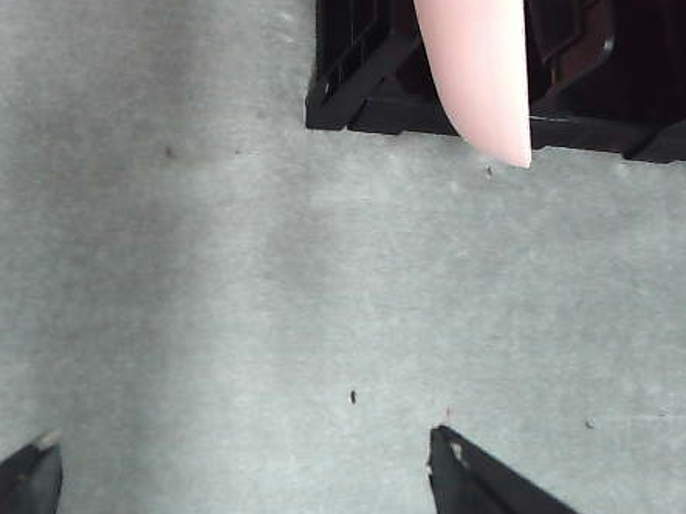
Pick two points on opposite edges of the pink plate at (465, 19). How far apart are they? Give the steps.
Physical size ≈ 2.8 cm
Edges: (423, 42), (525, 35)
Size in pixels = sqrt((525 - 423)^2 + (42 - 35)^2) = 102 px
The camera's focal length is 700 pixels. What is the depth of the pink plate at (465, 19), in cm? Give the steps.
Depth = focal length * physical size / size in pixels = 700 * 2.8 / 102 = 19.2 cm
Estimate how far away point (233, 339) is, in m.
0.276
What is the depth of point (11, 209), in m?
0.264
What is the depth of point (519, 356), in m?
0.305
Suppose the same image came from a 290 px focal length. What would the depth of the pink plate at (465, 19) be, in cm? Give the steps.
Depth = focal length * physical size / size in pixels = 290 * 2.8 / 102 = 8.0 cm
